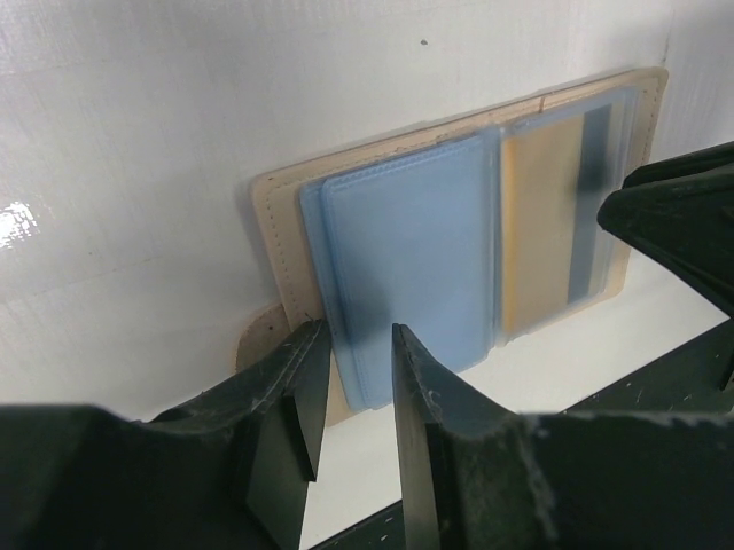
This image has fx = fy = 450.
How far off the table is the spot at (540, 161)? 0.0 centimetres
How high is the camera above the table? 12.1 centimetres
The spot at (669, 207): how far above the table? 4.1 centimetres
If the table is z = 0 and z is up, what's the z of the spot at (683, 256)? 5.0 centimetres
